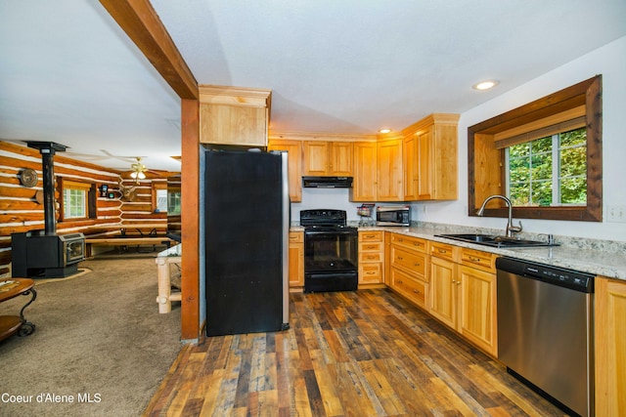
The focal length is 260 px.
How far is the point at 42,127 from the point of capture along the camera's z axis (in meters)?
3.66

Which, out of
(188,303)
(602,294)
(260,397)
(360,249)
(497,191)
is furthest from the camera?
(360,249)

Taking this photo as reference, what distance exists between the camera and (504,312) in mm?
1902

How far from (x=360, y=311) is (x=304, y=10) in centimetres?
282

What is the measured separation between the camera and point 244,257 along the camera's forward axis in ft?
8.16

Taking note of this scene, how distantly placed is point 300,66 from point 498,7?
1.28 metres

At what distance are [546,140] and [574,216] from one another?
82cm

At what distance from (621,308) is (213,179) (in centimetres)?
279

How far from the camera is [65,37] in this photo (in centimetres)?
174

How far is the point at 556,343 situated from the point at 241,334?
7.71 ft

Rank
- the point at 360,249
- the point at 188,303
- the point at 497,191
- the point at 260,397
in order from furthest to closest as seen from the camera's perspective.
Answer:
the point at 360,249 > the point at 497,191 > the point at 188,303 > the point at 260,397

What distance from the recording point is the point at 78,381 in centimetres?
187

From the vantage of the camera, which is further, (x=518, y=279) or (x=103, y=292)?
(x=103, y=292)

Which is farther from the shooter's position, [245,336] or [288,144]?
[288,144]

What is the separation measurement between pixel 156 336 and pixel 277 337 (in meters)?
1.15

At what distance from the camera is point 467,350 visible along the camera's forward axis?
2.22 metres

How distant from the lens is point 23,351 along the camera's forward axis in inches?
88.9

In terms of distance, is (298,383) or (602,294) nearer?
(602,294)

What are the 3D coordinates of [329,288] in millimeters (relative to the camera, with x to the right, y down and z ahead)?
(223, 1107, 3650)

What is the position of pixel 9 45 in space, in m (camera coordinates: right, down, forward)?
(-2.07, -1.12, 1.81)

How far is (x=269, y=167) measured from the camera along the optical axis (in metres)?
2.53

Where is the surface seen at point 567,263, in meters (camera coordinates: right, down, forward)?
(1.45, 0.31, 1.50)

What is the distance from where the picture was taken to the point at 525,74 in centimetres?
222
